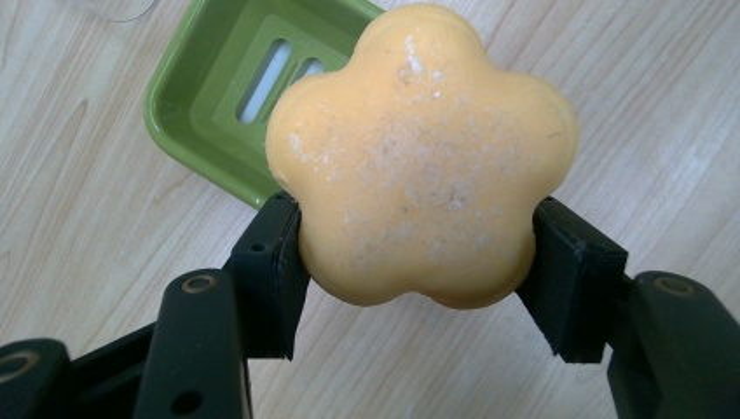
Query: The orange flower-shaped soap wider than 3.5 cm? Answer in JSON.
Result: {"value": true}
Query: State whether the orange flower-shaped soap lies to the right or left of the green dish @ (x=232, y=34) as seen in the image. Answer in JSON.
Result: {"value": "right"}
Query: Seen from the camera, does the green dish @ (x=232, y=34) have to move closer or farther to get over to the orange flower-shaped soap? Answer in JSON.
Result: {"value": "closer"}
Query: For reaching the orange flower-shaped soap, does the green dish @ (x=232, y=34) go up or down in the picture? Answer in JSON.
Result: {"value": "down"}
